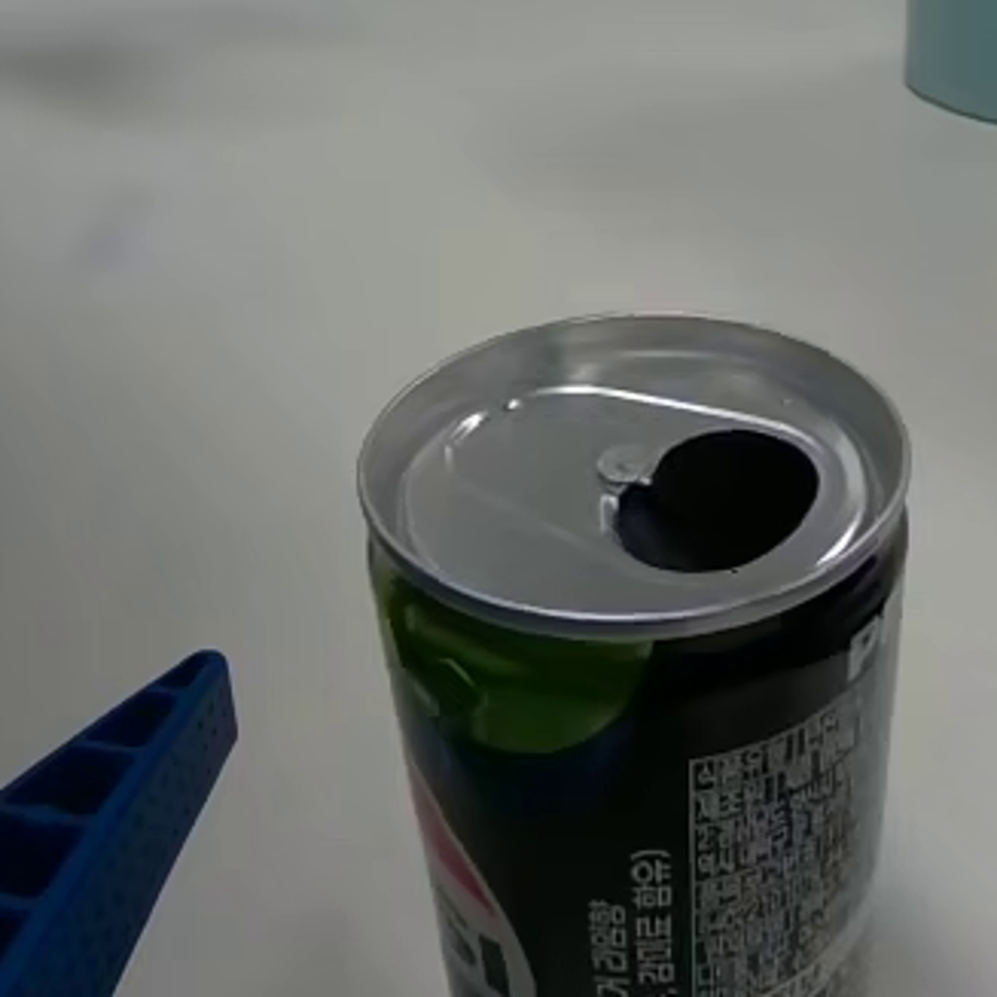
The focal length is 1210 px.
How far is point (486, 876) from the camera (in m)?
0.11
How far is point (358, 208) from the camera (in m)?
0.44
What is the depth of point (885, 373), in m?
0.33
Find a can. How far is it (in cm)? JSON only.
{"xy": [638, 785], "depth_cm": 10.0}
